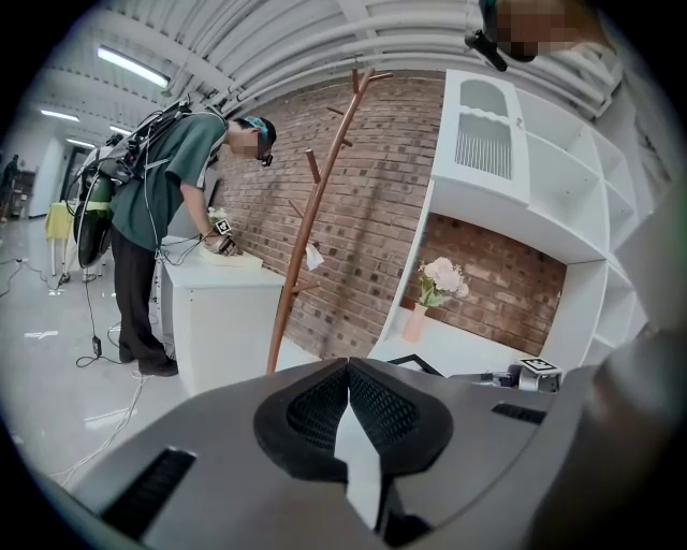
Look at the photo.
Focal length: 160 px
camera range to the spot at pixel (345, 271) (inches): 33.3
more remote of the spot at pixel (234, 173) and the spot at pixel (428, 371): spot at pixel (234, 173)
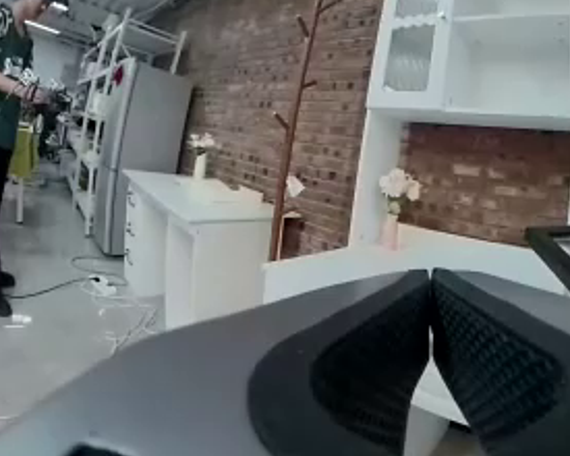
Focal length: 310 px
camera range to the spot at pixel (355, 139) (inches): 58.5
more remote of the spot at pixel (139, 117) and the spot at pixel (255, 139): spot at pixel (139, 117)
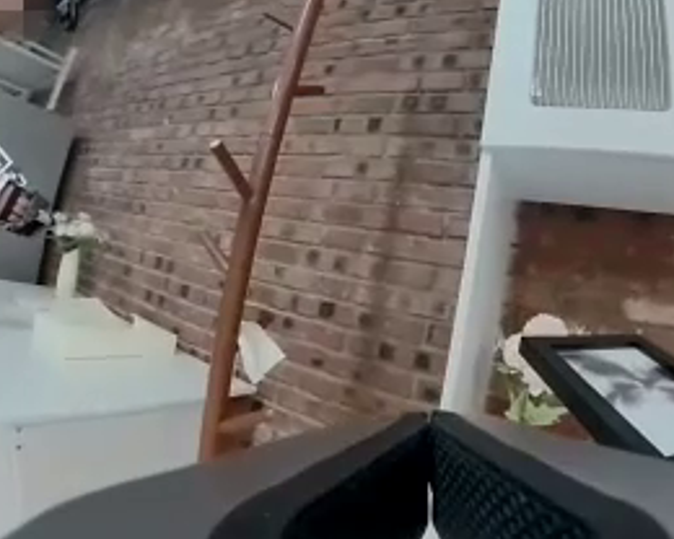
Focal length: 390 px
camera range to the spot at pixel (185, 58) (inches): 58.3
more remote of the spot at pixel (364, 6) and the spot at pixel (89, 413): spot at pixel (364, 6)
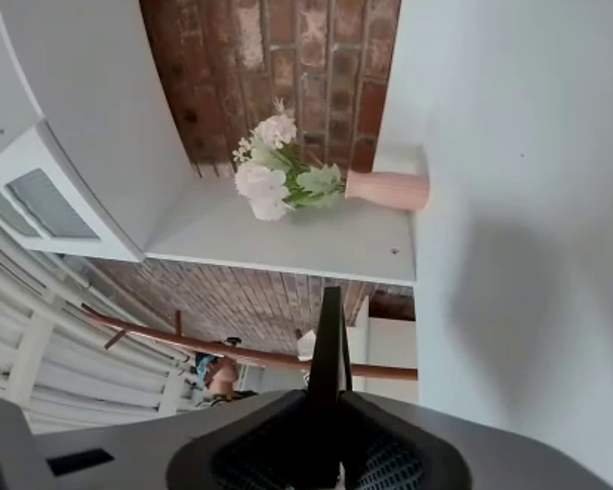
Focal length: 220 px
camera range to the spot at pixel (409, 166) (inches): 16.4
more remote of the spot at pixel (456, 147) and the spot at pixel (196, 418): spot at pixel (456, 147)
